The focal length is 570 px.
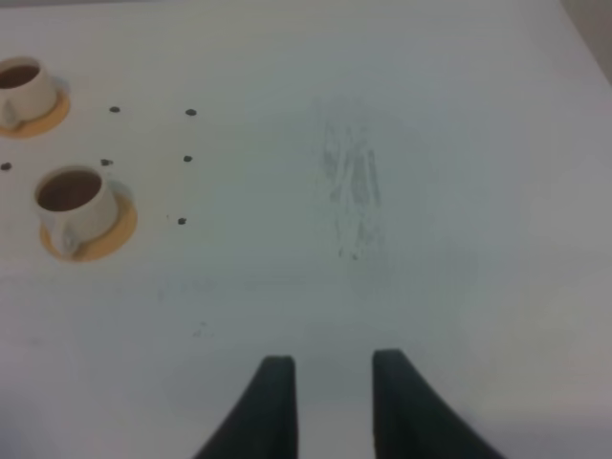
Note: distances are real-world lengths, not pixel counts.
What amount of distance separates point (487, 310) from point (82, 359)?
278 mm

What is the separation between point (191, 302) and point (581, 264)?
286 mm

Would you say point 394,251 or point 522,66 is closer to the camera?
point 394,251

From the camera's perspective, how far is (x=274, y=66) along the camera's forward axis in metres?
0.59

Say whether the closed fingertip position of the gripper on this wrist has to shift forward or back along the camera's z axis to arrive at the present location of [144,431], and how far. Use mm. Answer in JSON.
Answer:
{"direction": "forward", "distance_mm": 237}

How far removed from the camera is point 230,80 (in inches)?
22.85

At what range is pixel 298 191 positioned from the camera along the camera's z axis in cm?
48.1

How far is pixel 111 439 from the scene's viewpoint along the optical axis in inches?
4.24

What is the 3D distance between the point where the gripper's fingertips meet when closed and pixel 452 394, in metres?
0.27

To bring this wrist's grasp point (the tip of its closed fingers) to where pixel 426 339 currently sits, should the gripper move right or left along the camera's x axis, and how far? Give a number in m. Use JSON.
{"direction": "right", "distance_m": 0.078}

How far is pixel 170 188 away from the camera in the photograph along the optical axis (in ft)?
1.60

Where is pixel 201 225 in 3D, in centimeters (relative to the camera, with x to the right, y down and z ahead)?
(-8.2, -0.7, 46.1)

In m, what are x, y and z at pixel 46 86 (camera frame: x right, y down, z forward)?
(-0.235, -0.134, 0.531)

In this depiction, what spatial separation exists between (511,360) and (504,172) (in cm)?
17.6

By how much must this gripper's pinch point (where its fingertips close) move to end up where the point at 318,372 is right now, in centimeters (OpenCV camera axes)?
(0.5, 6.0, 25.8)

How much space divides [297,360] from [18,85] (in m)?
0.37

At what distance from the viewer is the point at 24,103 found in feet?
1.70

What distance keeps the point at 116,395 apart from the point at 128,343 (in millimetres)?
301

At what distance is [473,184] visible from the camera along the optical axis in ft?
1.58

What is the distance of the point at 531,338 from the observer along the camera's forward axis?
389 millimetres

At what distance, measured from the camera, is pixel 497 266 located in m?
0.43

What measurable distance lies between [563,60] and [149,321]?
471 mm

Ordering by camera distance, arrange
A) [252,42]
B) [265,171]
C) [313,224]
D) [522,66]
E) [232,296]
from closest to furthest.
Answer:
[232,296] < [313,224] < [265,171] < [522,66] < [252,42]

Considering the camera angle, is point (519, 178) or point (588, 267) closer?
point (588, 267)

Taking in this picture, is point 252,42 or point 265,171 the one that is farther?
point 252,42

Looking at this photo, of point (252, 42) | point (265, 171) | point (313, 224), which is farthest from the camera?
point (252, 42)

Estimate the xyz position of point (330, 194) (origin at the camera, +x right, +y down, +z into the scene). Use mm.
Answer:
(22, -32, 478)
